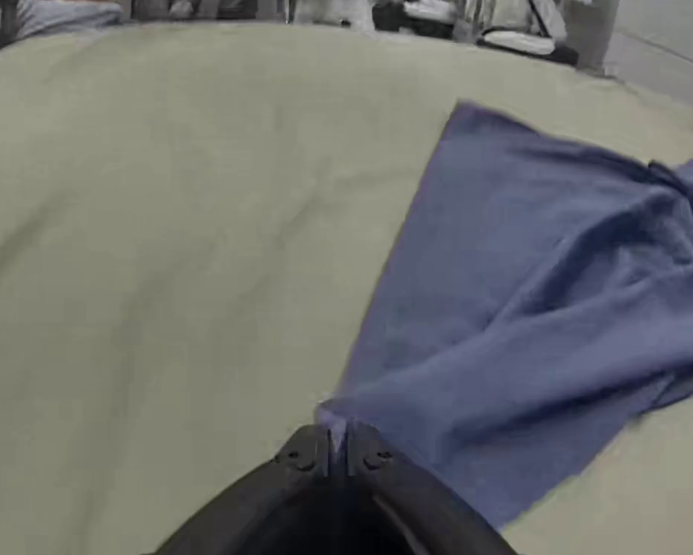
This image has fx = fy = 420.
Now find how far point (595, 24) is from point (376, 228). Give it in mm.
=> 3484 mm
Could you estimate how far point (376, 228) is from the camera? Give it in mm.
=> 248 mm
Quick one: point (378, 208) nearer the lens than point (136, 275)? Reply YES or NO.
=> NO
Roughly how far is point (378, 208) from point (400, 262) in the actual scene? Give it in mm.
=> 56 mm
